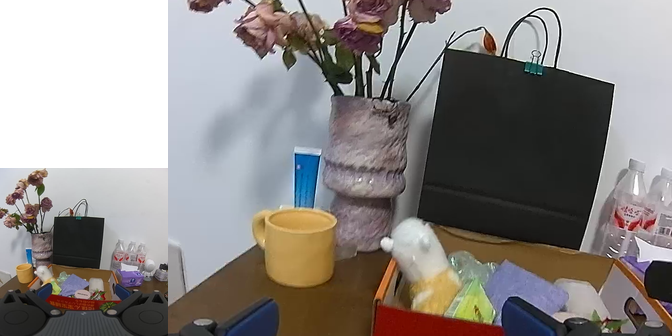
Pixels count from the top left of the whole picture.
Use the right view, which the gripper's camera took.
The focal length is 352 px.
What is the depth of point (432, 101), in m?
0.582
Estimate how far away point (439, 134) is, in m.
0.484
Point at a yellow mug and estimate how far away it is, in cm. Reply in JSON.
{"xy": [299, 247], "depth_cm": 41.7}
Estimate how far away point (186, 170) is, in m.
0.733
